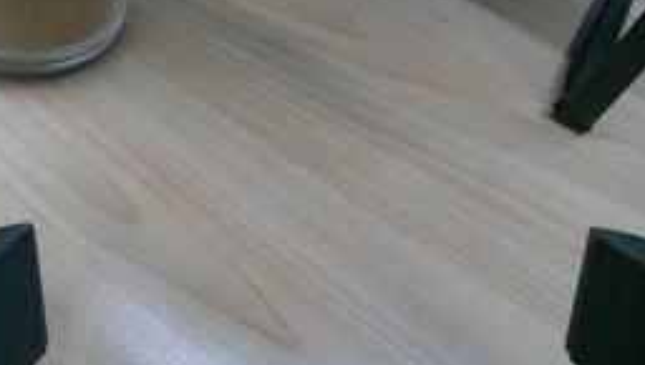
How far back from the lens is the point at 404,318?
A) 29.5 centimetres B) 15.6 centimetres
B
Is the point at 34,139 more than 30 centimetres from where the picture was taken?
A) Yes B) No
B
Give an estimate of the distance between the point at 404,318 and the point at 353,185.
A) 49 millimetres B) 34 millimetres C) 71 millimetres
A
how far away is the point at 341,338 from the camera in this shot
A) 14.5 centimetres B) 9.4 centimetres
A
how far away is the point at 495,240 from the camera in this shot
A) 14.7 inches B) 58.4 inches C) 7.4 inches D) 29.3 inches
C
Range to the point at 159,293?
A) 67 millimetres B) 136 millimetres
B
